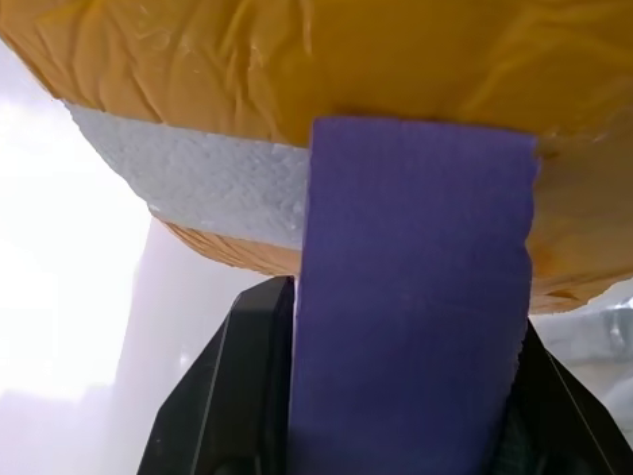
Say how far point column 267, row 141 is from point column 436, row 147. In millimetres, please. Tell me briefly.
The distance separating point column 267, row 141 and point column 436, row 147 is roughly 21 mm.
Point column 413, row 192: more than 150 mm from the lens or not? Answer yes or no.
No
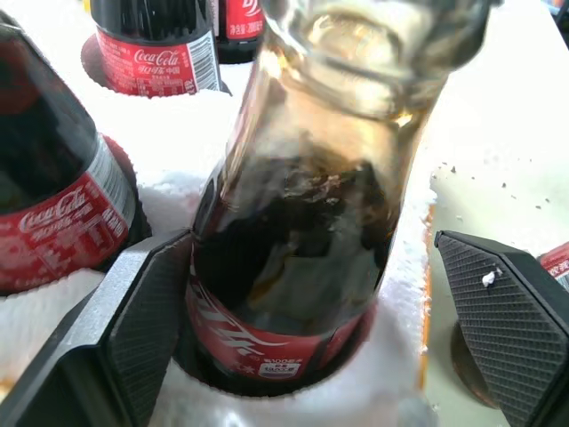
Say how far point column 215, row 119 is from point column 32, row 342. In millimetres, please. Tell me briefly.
The distance separating point column 215, row 119 and point column 32, row 342 is roughly 95 mm.
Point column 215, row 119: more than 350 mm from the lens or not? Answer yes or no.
No
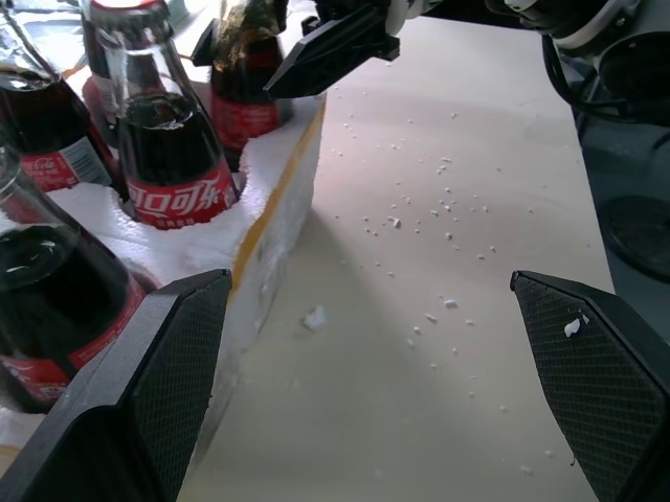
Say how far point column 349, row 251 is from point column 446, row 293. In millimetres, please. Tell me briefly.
The distance separating point column 349, row 251 and point column 446, row 293 is roughly 77 mm.
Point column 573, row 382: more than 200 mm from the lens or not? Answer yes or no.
No
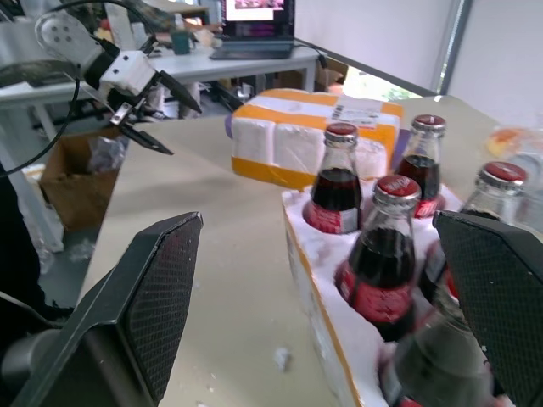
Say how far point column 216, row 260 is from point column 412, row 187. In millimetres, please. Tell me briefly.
The distance separating point column 216, row 260 and point column 412, row 187 is roughly 264 mm.
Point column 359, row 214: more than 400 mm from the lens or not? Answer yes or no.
No
